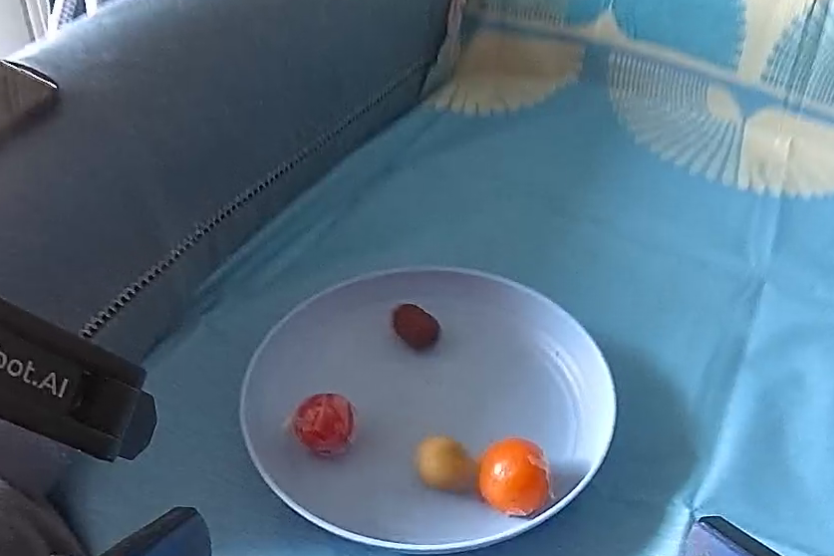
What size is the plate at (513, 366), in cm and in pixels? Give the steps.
True size ≈ 19.7 cm
Opposite edges: (240, 410), (614, 410)
Apparent size = 614 - 240 = 374 px
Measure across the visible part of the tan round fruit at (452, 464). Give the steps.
True size ≈ 3.1 cm
Opposite edges: (416, 458), (477, 469)
Apparent size = sqrt((477 - 416)^2 + (469 - 458)^2) = 62 px
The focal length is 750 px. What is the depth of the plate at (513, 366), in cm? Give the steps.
Distance from the camera = focal length * true size / apparent size = 750 * 19.7 / 374 = 39.5 cm
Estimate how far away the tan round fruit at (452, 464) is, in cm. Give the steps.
Distance from the camera = focal length * true size / apparent size = 750 * 3.1 / 62 = 37.5 cm
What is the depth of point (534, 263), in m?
0.51
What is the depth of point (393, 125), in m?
0.66
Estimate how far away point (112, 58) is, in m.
0.42
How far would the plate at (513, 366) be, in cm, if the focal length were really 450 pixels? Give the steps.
Distance from the camera = focal length * true size / apparent size = 450 * 19.7 / 374 = 23.7 cm
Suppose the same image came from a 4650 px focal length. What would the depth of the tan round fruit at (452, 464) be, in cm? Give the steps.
Distance from the camera = focal length * true size / apparent size = 4650 * 3.1 / 62 = 232.5 cm
